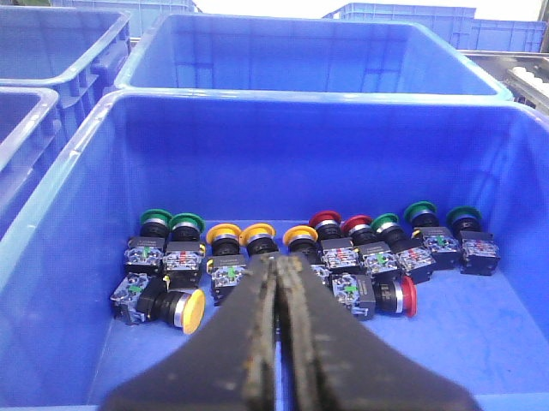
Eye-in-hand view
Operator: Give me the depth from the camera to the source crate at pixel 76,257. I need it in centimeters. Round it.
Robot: 30
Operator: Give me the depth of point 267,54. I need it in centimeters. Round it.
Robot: 69
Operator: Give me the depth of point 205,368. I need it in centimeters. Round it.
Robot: 6
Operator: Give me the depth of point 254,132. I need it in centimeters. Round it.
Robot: 43
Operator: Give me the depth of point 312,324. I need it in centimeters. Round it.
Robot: 8
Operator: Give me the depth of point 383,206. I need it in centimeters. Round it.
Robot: 50
